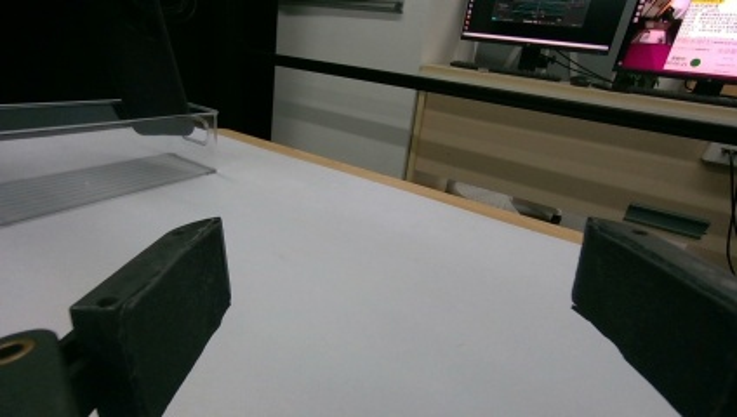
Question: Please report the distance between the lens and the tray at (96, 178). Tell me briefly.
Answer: The camera sees the tray at (96, 178) at a depth of 34.4 centimetres.

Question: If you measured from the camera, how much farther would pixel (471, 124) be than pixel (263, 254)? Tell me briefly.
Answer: Along the optical axis, pixel (471, 124) is offset behind pixel (263, 254) by 113.1 centimetres.

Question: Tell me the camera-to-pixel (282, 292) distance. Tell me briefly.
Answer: The camera sees pixel (282, 292) at a depth of 26.0 centimetres.

